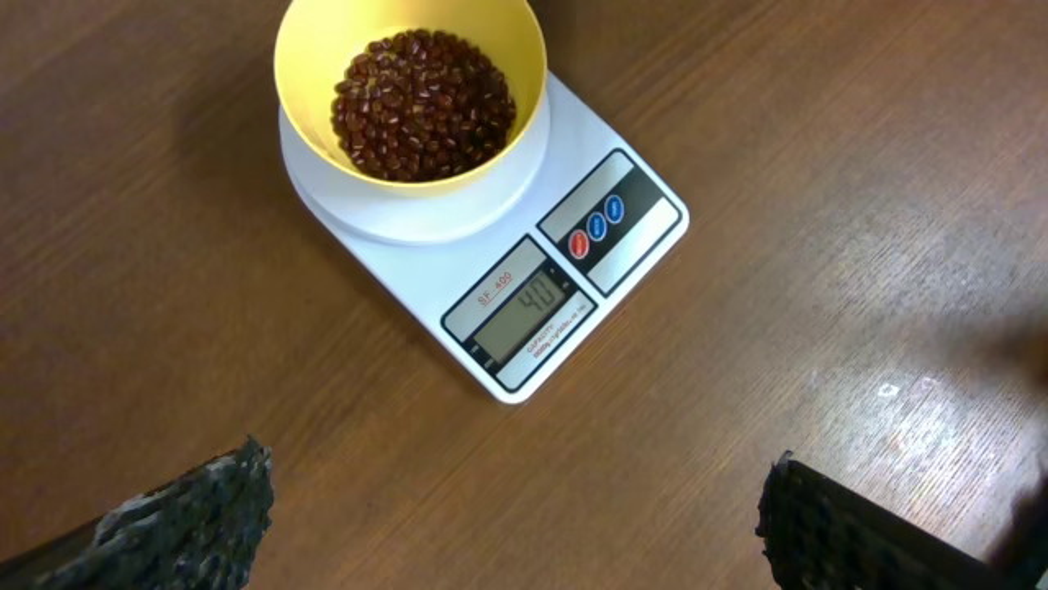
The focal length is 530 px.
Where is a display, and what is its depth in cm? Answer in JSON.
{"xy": [536, 300], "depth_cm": 28.8}
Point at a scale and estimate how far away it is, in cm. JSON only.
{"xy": [511, 259], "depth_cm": 28.7}
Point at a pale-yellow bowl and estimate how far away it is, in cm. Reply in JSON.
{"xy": [329, 27], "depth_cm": 25.4}
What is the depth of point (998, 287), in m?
0.327
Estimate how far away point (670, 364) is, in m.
0.305
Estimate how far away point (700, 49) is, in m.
0.342
